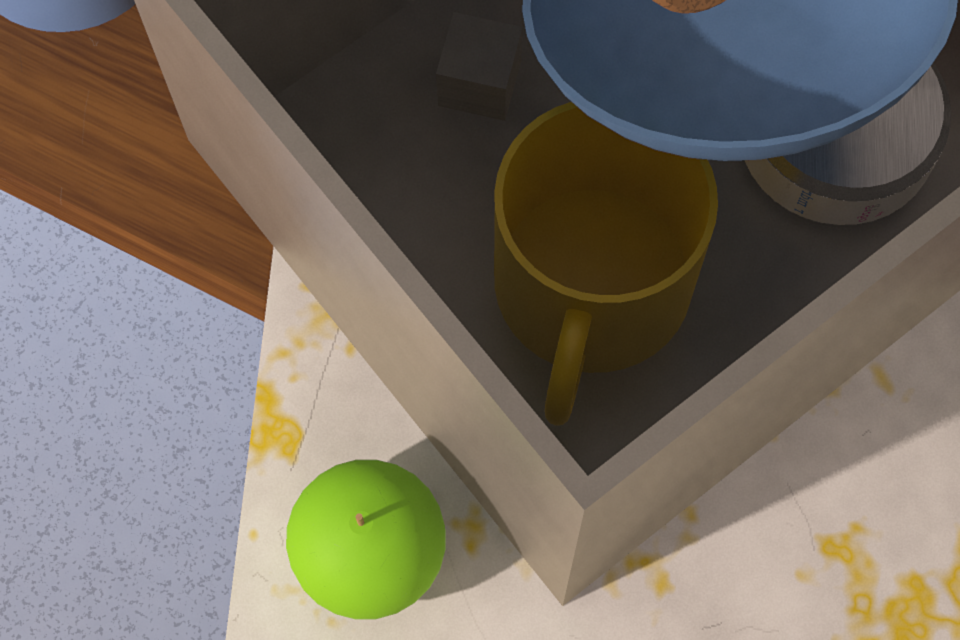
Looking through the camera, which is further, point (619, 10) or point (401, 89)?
point (401, 89)

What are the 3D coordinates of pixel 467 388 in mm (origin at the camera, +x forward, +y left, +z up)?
(562, 4, -22)

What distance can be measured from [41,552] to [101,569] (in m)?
0.060

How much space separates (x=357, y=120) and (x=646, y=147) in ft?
0.456

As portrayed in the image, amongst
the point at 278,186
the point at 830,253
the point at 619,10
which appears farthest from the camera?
the point at 830,253

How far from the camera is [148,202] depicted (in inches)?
29.36

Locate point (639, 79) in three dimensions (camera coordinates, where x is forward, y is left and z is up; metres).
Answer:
(0.666, -0.062, 0.093)

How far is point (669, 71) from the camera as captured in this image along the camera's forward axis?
66.7cm

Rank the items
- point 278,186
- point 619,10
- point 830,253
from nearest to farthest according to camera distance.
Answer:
point 278,186
point 619,10
point 830,253

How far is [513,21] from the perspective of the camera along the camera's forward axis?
769 mm

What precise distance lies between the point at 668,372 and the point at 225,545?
973mm

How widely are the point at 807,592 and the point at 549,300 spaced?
16.1 cm

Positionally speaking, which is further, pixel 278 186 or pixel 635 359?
pixel 635 359

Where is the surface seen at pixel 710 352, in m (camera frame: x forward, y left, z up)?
(0.717, -0.096, -0.014)

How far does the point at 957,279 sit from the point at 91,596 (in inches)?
43.22

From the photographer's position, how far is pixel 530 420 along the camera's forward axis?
1.754 ft

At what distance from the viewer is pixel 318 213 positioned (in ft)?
1.944

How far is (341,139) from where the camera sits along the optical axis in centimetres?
75.0

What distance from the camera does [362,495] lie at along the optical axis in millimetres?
644

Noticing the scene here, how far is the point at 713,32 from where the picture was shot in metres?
0.676

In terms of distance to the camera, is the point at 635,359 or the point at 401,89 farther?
the point at 401,89

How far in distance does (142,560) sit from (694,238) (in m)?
1.033

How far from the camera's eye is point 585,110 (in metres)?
0.617
